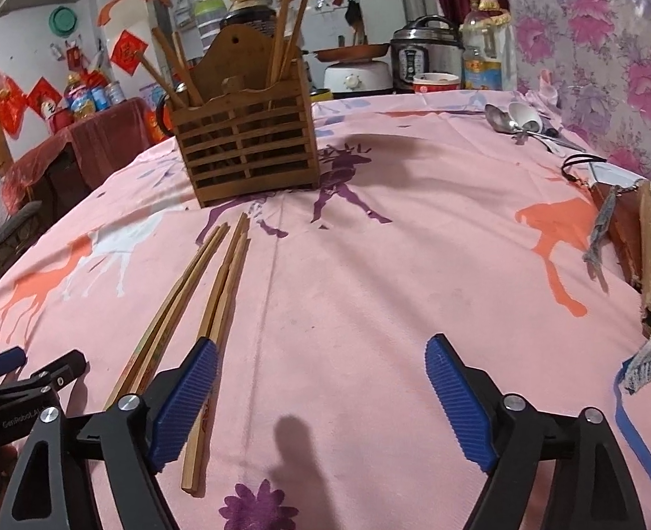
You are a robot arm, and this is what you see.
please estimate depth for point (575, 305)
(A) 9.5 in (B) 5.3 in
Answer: B
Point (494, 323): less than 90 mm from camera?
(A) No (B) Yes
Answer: A
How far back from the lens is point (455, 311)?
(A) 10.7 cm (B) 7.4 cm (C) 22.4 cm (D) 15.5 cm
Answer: D
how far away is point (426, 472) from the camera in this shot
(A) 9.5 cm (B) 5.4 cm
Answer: A
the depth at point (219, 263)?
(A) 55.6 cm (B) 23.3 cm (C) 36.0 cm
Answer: B
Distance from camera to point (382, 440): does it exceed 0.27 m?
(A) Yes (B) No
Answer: B
